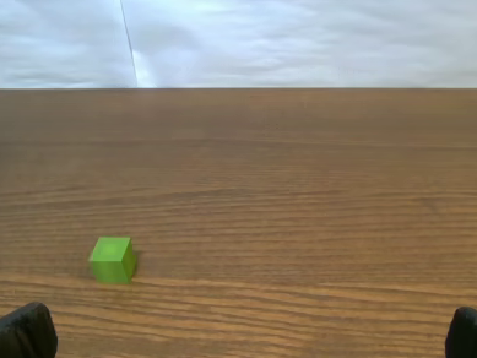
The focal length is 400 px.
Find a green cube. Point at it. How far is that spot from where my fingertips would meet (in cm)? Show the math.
Where the fingertips would meet: at (249, 328), depth ~ 9.9 cm
Green cube: at (110, 259), depth ~ 31.5 cm
Forward = object depth - fingertip depth = 31.5 - 9.9 = 21.6 cm
Right of the fingertips ~ -10.8 cm
Down from the fingertips ~ 1.2 cm
Total distance = sqrt(forward**2 + right**2 + down**2) = sqrt(21.6**2 + (-10.8)**2 + 1.2**2) = 24.2 cm
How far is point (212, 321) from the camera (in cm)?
29.2
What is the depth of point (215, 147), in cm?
49.0
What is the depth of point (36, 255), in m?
0.35
